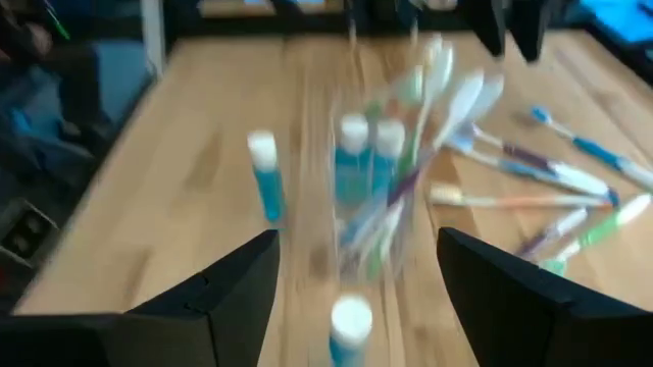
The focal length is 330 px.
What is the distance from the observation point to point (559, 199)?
1.089 feet

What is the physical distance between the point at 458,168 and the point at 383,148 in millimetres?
148

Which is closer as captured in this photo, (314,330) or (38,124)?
(314,330)

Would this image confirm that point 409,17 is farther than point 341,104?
Yes

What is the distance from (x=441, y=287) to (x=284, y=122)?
10.71 inches

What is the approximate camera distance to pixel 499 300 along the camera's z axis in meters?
0.074

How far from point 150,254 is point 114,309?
5.2 cm

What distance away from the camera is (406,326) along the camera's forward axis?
25.8 cm

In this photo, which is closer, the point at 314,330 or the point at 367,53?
the point at 314,330

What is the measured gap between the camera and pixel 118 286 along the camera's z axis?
0.283m

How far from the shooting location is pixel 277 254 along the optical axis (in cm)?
10.1

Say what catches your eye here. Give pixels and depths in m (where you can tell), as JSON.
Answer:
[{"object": "holder", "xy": [393, 184]}, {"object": "bottle", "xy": [350, 325], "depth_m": 0.172}]

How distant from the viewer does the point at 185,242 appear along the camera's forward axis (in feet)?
1.024

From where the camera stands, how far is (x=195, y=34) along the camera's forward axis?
573 millimetres

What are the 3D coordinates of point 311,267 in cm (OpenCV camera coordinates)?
(-1.9, 7.5, 29.3)

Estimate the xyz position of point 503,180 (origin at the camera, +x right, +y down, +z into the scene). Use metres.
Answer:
(0.185, -0.003, 0.356)

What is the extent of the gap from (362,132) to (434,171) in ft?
0.443

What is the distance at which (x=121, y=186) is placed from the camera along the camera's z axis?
0.359m
